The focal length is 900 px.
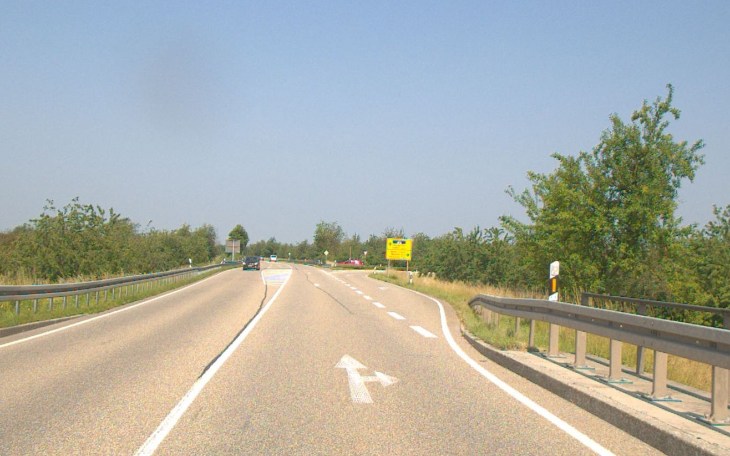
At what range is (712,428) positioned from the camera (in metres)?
7.37

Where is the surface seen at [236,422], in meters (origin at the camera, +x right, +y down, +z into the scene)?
(-1.15, 1.66, 7.93)

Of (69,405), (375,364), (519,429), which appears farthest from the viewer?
(375,364)

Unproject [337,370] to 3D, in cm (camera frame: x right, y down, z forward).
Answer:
(-37, 181, 1189)

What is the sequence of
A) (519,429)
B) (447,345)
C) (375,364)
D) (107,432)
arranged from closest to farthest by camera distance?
(107,432) → (519,429) → (375,364) → (447,345)

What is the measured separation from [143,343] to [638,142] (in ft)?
49.9

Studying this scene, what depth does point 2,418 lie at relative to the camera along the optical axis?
7967 millimetres

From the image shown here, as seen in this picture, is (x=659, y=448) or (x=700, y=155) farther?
(x=700, y=155)

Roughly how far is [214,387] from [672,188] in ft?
51.4

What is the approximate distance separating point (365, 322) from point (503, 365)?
851cm

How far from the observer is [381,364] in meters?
12.6

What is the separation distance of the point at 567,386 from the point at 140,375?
5.08 metres

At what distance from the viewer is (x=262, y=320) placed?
2034 cm

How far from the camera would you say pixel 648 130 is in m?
24.7

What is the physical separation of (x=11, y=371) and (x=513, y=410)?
6270 mm

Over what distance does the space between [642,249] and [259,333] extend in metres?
12.2

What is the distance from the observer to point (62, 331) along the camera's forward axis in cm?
1715

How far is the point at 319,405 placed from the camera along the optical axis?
8980 millimetres

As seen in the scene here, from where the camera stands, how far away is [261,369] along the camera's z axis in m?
11.6

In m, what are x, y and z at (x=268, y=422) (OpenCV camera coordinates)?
(-0.87, 1.67, 8.00)

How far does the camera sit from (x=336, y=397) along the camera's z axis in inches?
376

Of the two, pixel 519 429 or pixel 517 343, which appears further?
pixel 517 343

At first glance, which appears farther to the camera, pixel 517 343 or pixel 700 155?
pixel 700 155
